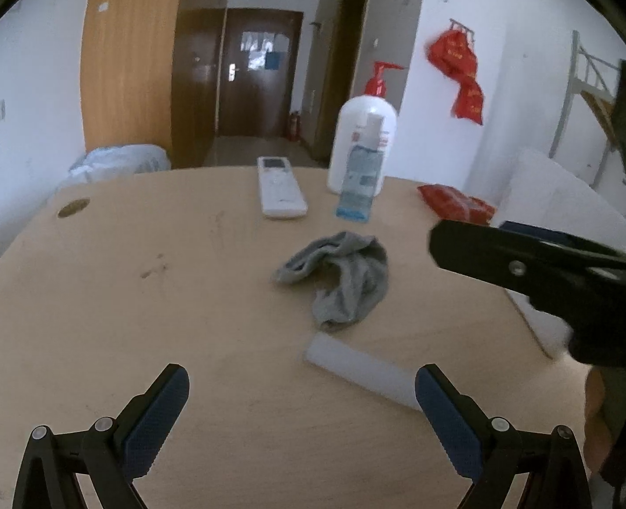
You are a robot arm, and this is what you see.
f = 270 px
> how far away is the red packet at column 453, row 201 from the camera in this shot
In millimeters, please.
360
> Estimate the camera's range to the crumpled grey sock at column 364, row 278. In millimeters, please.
196
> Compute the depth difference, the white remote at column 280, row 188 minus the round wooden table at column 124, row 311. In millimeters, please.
155
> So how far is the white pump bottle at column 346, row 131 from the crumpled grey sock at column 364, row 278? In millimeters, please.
211
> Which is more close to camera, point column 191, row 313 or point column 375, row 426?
point column 375, row 426
